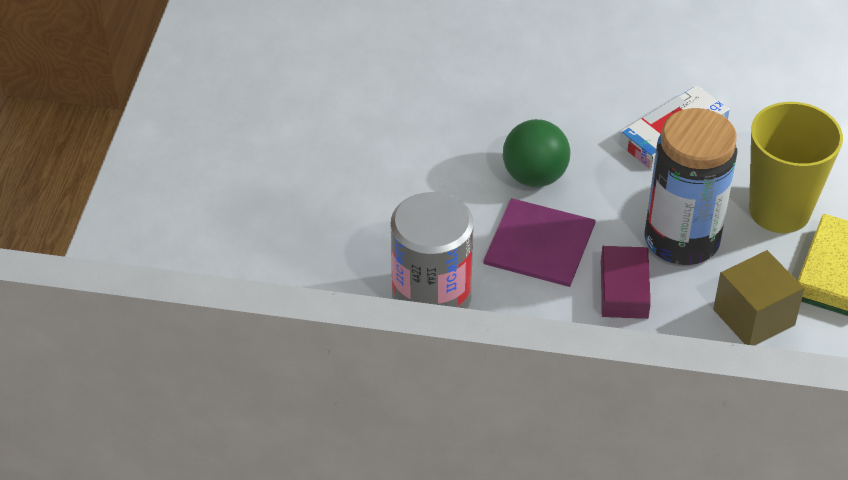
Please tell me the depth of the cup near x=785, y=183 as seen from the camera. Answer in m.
1.62 m
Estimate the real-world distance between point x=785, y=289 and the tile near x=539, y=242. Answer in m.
0.24 m
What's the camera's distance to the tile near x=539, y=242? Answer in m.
1.67 m
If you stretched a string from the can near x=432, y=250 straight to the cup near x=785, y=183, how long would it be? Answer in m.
0.35 m
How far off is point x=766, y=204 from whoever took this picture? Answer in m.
1.66 m
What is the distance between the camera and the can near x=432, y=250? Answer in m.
1.53 m
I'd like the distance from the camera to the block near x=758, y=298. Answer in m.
1.56 m
